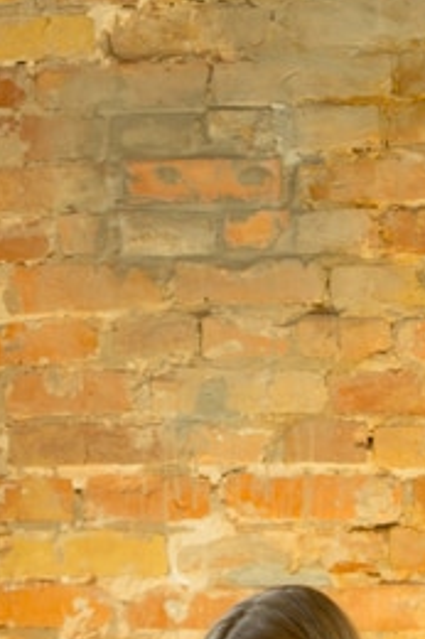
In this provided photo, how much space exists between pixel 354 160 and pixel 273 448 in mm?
548

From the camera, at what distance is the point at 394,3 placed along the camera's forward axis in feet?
13.7

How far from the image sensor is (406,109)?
13.7 feet

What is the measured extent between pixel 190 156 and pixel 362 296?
0.41 meters

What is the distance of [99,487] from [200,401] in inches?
9.7

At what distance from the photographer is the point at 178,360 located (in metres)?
4.17

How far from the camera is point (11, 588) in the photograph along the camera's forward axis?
4.19 metres

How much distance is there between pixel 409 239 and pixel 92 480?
0.73m

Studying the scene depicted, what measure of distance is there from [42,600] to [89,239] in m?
0.68

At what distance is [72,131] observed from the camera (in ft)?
13.7

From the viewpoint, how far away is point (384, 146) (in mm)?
4170

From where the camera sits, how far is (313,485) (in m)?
4.16

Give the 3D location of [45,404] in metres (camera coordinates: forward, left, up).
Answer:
(4.19, 0.31, -0.16)

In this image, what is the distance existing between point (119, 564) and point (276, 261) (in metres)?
0.63

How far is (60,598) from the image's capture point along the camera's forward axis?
418cm

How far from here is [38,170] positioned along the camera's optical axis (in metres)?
4.20

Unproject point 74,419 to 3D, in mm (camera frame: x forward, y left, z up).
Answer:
(4182, 255, -184)

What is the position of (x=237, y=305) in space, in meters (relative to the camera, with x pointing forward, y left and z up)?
(4.17, -0.05, 0.02)
